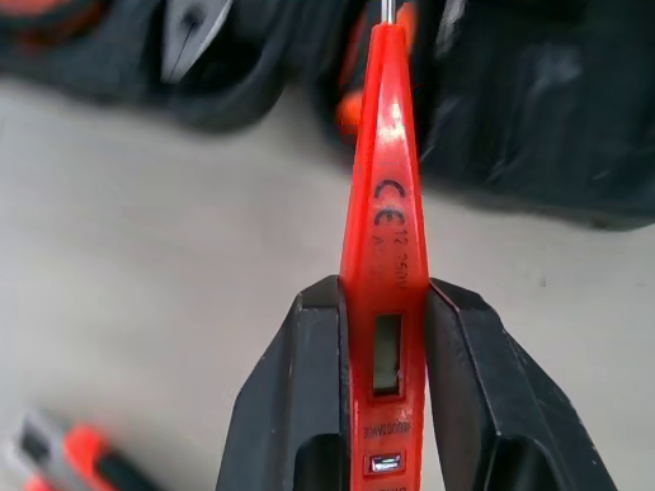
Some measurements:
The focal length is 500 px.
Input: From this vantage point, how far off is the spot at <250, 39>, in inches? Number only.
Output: 6.5
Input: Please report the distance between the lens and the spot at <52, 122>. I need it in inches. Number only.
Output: 7.3
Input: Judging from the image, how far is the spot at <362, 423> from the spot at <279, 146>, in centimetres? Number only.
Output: 11.0
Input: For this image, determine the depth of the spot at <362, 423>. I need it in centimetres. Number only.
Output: 9.7
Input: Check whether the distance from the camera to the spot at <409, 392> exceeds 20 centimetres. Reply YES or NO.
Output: NO
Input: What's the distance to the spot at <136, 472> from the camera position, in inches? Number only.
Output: 5.9
